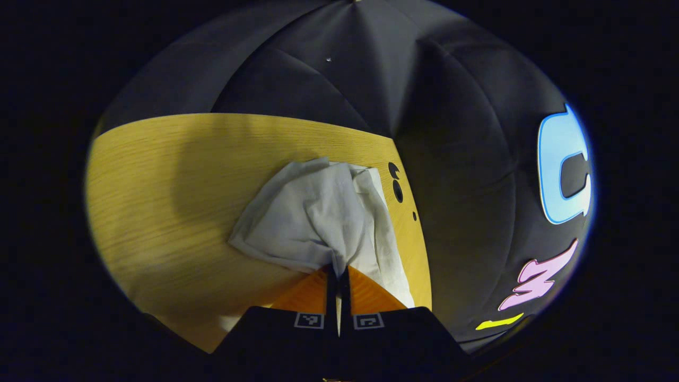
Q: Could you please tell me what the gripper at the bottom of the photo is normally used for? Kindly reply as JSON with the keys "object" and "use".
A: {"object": "gripper", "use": "grasping and holding things"}
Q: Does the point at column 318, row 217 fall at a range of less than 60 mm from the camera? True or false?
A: false
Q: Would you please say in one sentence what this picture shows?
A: A gripper with orange fingers is at a crumpled pale cloth on a wooden surface, with dark fabric behind it and colourful letter shapes on the right.
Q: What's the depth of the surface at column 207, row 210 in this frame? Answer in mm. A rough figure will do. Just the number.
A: 81
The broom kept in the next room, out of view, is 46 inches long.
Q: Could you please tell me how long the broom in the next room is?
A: The broom is 46 inches long.
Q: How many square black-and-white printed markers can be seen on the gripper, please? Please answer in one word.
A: Two
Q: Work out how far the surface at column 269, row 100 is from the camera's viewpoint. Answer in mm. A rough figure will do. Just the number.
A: 316
